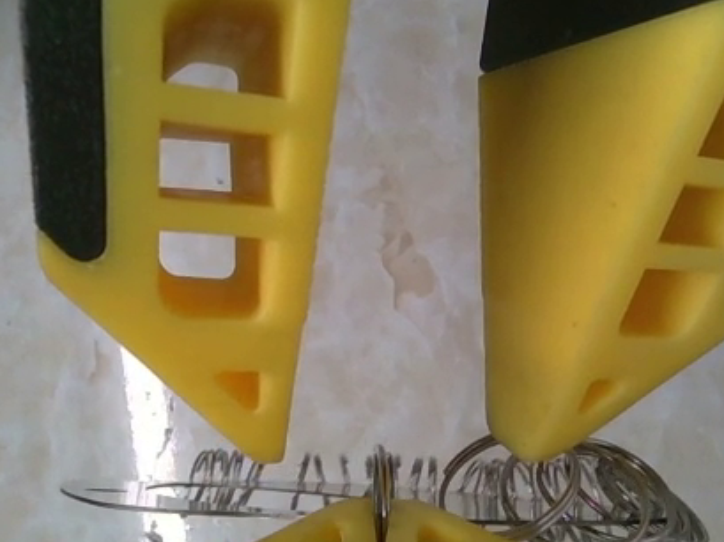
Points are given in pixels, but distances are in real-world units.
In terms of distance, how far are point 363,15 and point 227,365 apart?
403 millimetres

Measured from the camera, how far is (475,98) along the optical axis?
1.378 ft

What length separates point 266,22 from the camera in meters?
0.066

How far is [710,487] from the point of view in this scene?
363 millimetres

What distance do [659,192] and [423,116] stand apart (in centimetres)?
35.7

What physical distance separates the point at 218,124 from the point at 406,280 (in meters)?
0.345

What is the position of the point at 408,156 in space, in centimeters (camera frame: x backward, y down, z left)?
(-41.8, -6.8, -2.8)

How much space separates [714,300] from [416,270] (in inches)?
12.61

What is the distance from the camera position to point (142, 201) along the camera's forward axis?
0.064 metres

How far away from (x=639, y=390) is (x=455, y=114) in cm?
34.8

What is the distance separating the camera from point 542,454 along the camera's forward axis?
9.3 centimetres

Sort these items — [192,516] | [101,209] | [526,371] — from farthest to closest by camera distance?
[192,516] > [526,371] > [101,209]

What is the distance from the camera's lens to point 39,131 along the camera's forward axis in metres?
0.059

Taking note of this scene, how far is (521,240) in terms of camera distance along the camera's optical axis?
100mm

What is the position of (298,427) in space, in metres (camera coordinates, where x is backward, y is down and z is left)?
(-0.397, 0.089, 0.036)

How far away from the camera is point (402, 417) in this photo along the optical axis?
0.390 metres

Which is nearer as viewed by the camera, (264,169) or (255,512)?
(264,169)

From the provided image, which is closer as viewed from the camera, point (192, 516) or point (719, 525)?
point (719, 525)

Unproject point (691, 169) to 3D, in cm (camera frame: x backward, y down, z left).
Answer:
(-7.4, -1.1, -3.6)

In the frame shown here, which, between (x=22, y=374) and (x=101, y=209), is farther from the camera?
(x=22, y=374)

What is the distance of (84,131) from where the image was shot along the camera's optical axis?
59mm

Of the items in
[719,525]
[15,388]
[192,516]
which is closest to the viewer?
[719,525]

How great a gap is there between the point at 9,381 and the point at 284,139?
422 millimetres
